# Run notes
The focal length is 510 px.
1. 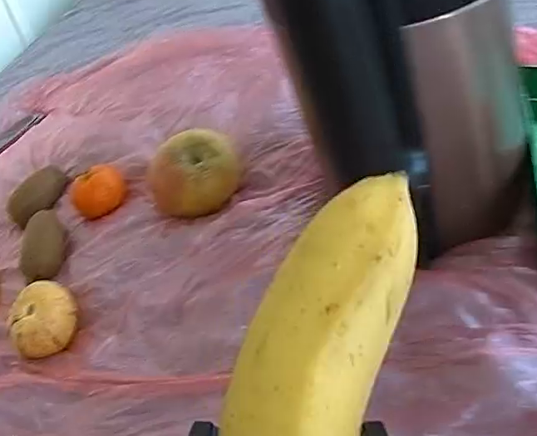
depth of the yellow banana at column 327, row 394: 9.7 centimetres
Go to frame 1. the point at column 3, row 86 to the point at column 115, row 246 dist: 72.7 centimetres
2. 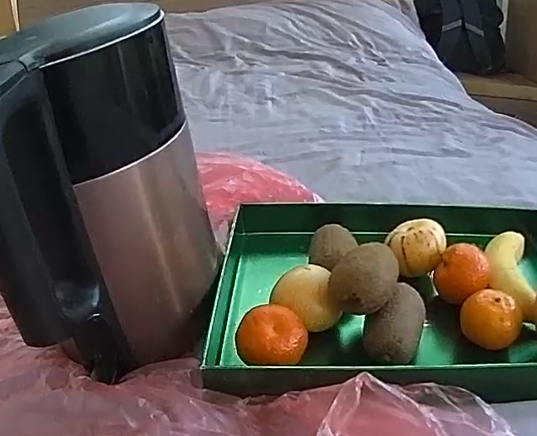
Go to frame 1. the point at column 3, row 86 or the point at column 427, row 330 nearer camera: the point at column 427, row 330
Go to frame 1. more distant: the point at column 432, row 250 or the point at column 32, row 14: the point at column 32, row 14
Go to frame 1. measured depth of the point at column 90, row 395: 27.3 centimetres
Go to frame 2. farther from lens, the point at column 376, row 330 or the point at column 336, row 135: the point at column 336, row 135
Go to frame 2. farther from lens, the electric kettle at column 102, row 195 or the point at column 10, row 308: the electric kettle at column 102, row 195
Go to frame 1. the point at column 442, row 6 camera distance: 20.6 centimetres
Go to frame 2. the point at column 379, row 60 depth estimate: 131.0 centimetres
